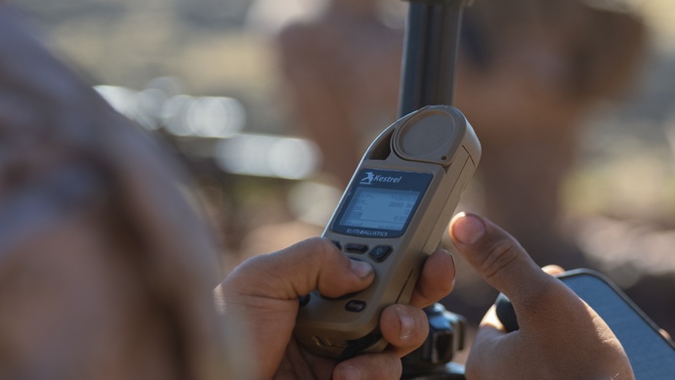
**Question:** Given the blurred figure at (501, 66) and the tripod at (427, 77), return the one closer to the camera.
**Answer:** the tripod

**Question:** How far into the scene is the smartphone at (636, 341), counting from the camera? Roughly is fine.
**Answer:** approximately 5 feet

